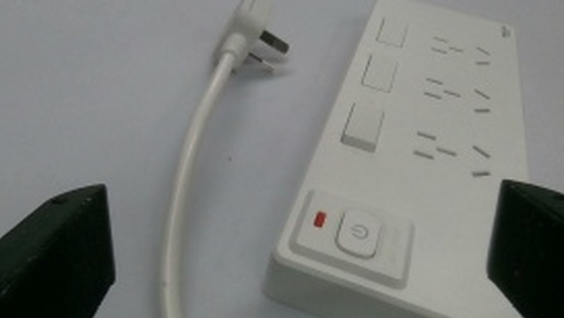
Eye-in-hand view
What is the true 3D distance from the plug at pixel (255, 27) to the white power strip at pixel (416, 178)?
4.4 inches

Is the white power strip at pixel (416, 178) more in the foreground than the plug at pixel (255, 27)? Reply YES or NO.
YES

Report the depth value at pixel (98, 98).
8.6 inches

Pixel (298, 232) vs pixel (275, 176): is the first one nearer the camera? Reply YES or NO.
YES

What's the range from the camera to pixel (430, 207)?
6.6 inches

